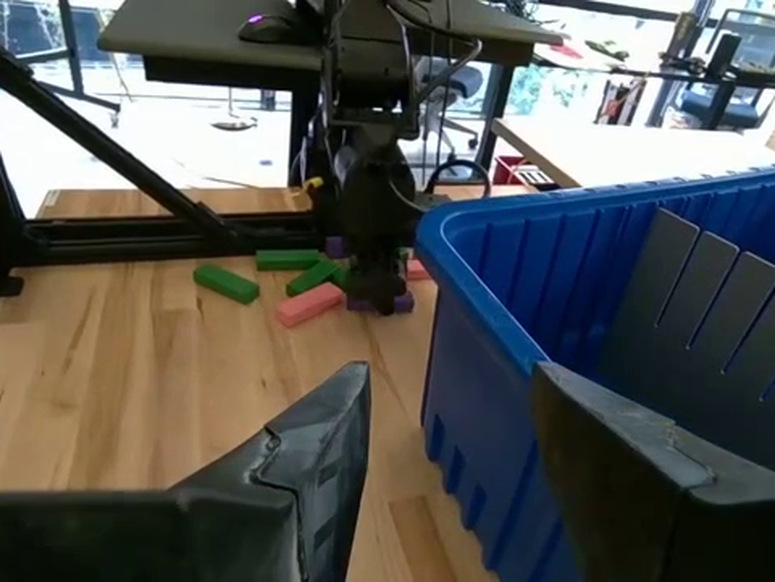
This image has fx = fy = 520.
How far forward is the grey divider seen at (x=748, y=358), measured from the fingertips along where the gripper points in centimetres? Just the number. 22.6
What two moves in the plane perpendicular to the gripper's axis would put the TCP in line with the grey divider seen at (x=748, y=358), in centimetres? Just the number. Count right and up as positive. (22.8, -11.4)
